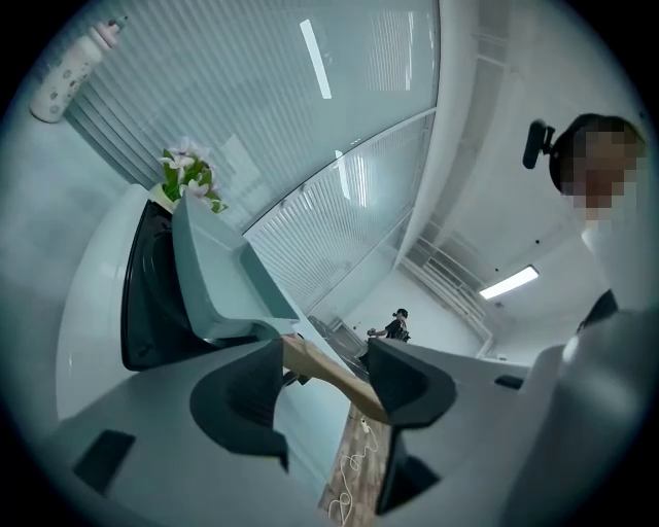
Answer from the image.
For the spot at (411, 206) versus the handle at pixel (330, 375), the deeper object is the spot at (411, 206).
The distance from the camera to the spot at (382, 232) is 4.9 feet.
The vector from the spot at (426, 311) to the handle at pixel (330, 375) has a length of 12.8 feet.
